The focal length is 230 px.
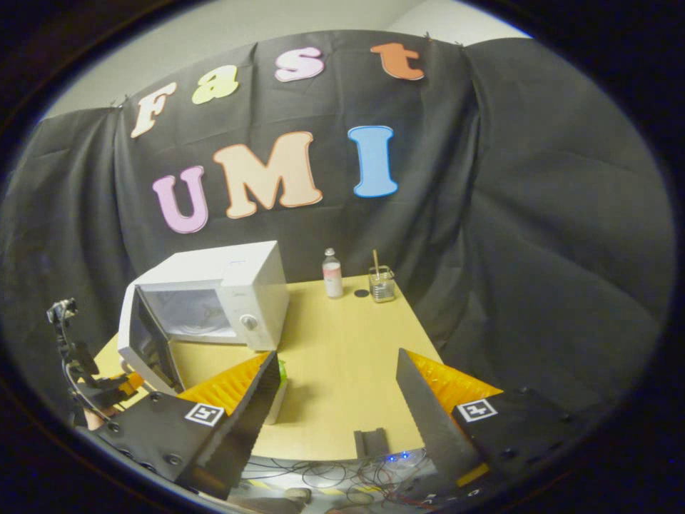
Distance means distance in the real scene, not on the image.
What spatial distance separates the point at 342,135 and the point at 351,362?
79.4 centimetres

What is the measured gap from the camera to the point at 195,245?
0.81 meters

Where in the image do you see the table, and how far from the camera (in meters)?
(342,357), 0.527 meters

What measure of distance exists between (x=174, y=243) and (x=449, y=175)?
3.912 ft

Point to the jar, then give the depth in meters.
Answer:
[381, 284], 0.743 meters

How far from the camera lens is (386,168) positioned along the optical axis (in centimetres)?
74.4

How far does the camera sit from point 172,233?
0.78 metres

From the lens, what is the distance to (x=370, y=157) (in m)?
0.72

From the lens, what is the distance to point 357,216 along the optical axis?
0.83 metres

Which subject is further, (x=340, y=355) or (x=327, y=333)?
(x=327, y=333)

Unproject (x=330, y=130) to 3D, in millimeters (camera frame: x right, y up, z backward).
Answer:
(-37, 499, -671)

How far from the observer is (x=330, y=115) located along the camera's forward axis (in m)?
0.65

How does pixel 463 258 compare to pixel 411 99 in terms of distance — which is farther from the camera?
pixel 463 258

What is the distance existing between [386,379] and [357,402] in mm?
94

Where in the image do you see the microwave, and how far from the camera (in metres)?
[235, 288], 0.463 metres

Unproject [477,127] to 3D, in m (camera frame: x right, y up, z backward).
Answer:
(0.534, 0.582, -0.630)

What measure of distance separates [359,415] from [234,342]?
1.409 feet

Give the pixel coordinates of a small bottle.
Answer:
(332, 273)

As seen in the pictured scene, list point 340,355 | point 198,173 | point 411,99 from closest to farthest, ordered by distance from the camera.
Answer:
1. point 340,355
2. point 411,99
3. point 198,173

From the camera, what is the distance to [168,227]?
76.3 cm

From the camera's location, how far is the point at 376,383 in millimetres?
433
